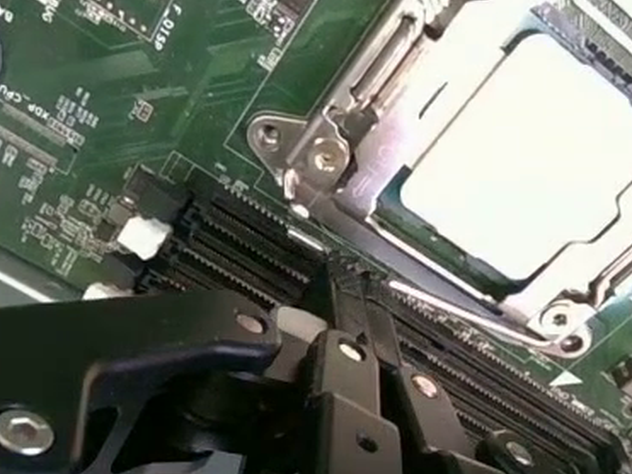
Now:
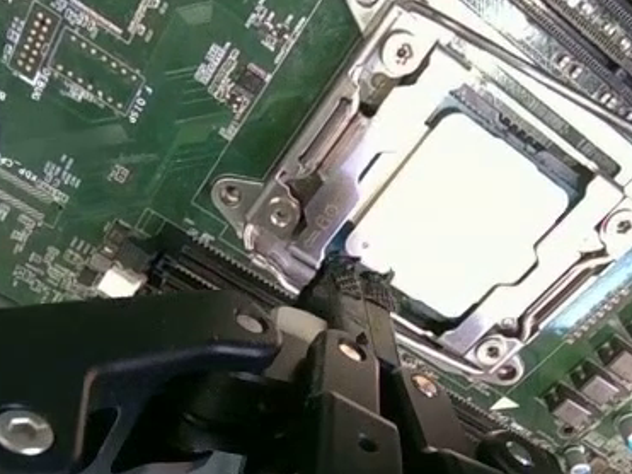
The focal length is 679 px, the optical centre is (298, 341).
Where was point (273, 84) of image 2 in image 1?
[322, 1]
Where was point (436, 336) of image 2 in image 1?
[497, 301]
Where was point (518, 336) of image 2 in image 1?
[590, 302]
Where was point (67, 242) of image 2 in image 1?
[82, 191]
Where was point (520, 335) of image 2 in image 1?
[592, 300]
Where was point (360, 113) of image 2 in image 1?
[424, 35]
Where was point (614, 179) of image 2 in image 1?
out of view
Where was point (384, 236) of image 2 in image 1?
[443, 183]
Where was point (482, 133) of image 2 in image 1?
[567, 60]
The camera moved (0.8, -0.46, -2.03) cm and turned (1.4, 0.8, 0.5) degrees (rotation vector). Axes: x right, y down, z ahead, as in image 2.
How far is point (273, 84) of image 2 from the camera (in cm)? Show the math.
Match in image 1: (322, 1)
Lens distortion: small
Without the rotation = (322, 1) rotated by (-1.4, -0.8, -0.5) degrees = (309, 21)
Disparity in y = 21 - 84 = -63 px
Pixels from centre = 21 - 341 = -320 px
Depth = (focal length * move down - pixels from centre * move ahead) / disparity = (679 * (-0.46) - (-320) * (-2.03)) / (-63) = (-312.34 - 649.6) / (-63) = -961.94 / (-63) = 15.3 cm
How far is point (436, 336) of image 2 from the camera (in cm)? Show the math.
Match in image 1: (497, 301)
Lens distortion: small
Without the rotation = (497, 301) rotated by (-1.4, -0.8, -0.5) degrees = (486, 316)
Disparity in x = 486 - 436 = 50 px
Pixels from centre = 486 - 298 = 188 px
Depth = (focal length * move right - pixels from centre * move ahead) / disparity = (679 * 0.8 - 188 * (-2.03)) / 50 = (543.2 - (-381.64)) / 50 = 924.84 / 50 = 18.5 cm
